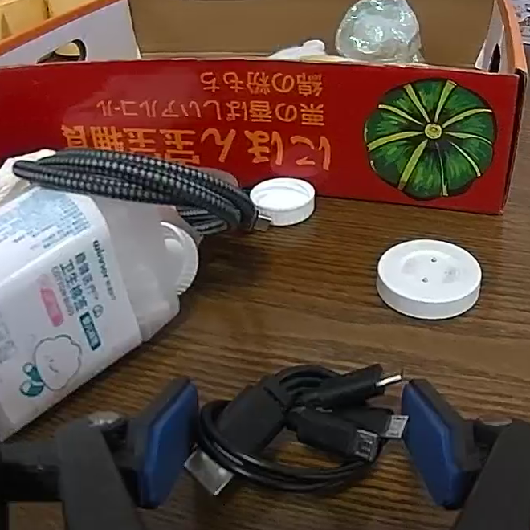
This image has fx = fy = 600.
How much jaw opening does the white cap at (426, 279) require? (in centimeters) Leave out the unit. 4.0
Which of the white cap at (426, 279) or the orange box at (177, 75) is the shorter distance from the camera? white cap
